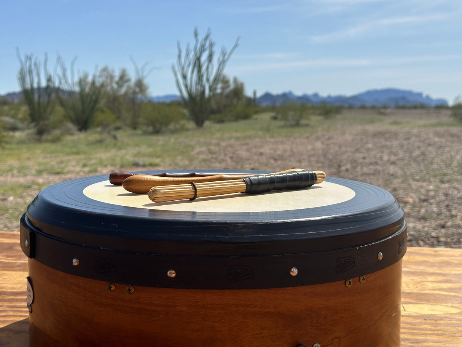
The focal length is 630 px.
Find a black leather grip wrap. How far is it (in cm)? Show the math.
Pixel: (279, 181)
Edges: (246, 184), (316, 177)
Apparent span = √((316 - 246)² + (184 - 177)²) = 70 px
Real span ≈ 8.9 cm
Depth = focal length × real span / apparent span = 630 × 8.9 / 70 = 80.1 cm
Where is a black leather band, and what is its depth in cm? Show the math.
Pixel: (214, 267)
Edges: (28, 256), (397, 261)
Apparent span = √((397 - 28)² + (261 - 256)²) = 369 px
Real span ≈ 36.7 cm
Depth = focal length × real span / apparent span = 630 × 36.7 / 369 = 62.7 cm
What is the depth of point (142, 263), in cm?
62.1
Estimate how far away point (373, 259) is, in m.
0.665
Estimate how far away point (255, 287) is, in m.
0.619
